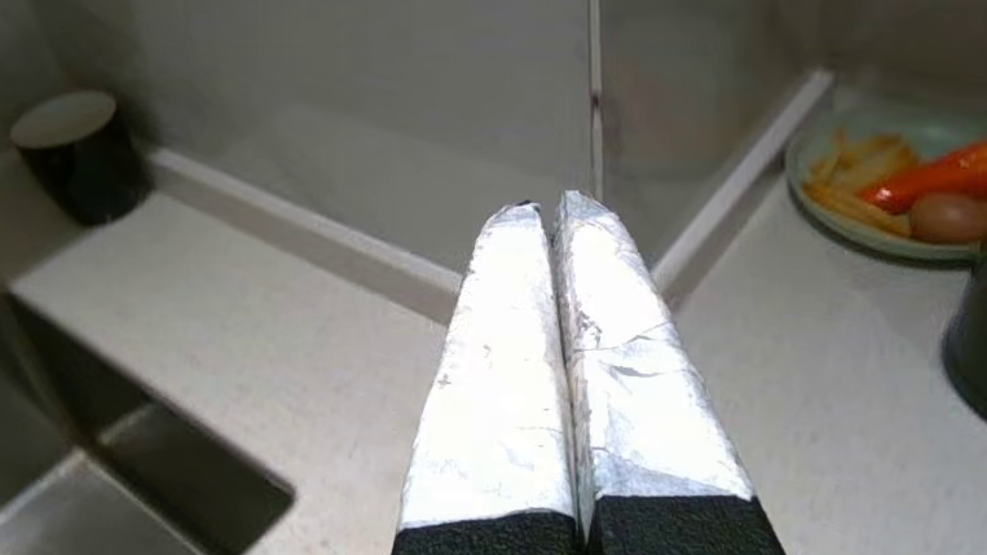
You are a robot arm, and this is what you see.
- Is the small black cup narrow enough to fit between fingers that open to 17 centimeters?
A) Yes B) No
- A)
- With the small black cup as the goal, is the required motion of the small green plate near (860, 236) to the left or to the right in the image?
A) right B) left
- B)
